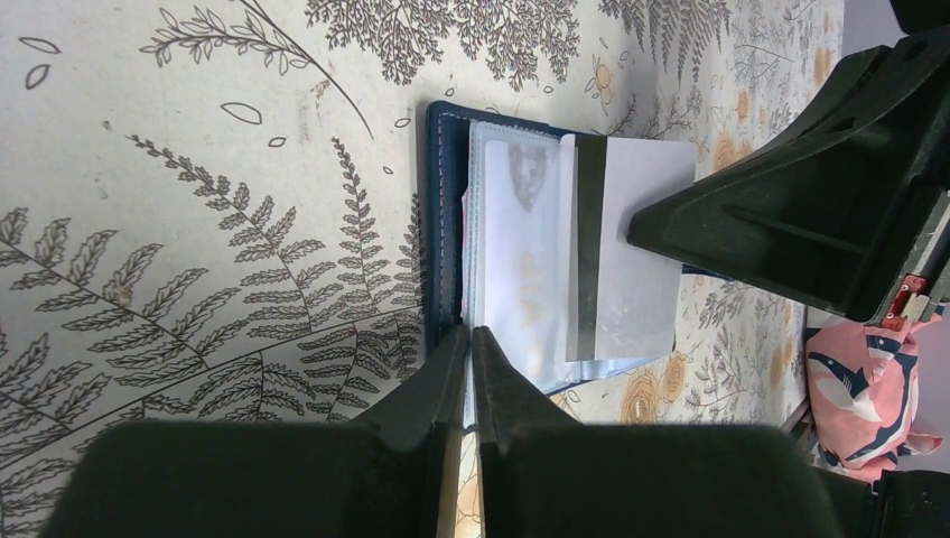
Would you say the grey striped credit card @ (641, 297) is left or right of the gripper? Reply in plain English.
Right, I think.
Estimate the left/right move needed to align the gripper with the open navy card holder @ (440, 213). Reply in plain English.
0.01 m to the left, roughly.
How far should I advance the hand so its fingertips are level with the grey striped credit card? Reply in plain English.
Estimated 0.04 m.
